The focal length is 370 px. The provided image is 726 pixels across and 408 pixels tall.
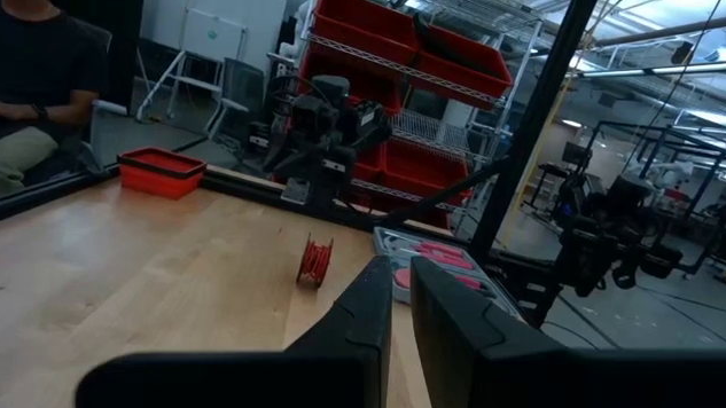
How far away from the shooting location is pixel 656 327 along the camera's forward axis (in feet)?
9.828

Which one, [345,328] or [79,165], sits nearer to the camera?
[345,328]

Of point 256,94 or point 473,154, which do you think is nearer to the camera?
point 473,154

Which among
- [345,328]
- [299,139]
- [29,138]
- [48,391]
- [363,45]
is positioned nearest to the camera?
[345,328]

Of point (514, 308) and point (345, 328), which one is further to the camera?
point (514, 308)

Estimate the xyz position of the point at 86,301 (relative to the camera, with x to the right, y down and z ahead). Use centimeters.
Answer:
(-26.3, 9.3, 35.0)

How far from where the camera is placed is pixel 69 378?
273mm

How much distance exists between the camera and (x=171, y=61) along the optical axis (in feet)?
15.510

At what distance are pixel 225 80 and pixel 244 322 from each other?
129.02 inches

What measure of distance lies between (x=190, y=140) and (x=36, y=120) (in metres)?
2.831

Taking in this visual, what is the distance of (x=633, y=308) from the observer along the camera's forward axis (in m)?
3.262

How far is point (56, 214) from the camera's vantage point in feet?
1.580

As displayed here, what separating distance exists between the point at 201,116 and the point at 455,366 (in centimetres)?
540.3

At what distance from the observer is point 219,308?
15.84 inches

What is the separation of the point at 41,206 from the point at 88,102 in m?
1.320

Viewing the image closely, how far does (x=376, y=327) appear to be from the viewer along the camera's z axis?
65 millimetres

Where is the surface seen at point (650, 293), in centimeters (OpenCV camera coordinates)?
(302.3, 94.6, 382.0)

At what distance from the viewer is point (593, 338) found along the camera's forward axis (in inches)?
97.94

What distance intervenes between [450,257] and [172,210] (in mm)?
504

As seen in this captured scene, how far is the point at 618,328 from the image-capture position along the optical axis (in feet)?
9.043

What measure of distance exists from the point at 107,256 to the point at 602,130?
618.0 cm

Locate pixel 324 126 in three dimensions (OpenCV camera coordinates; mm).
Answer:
(-62, -122, 588)

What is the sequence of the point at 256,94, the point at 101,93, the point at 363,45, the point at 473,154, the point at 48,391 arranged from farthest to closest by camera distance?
the point at 256,94 > the point at 473,154 > the point at 363,45 > the point at 101,93 > the point at 48,391
